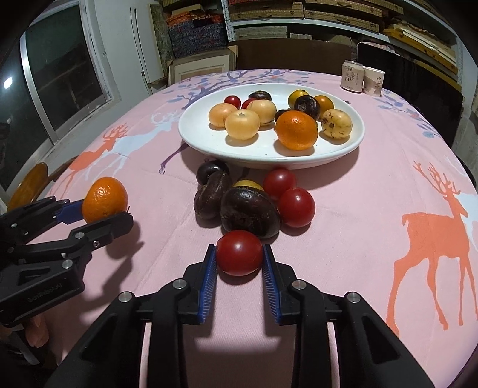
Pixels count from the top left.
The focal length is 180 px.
**Question:** 60 mm wide hole, the red tomato pass or not
(Y/N)
**Answer:** Y.

**Question:** How far from the camera would you say the red tomato is?
**Answer:** About 109 mm.

**Question:** How far off is the white plate at pixel column 269, row 160 from the red tomato at pixel column 240, row 252?
**Answer:** About 79 mm.

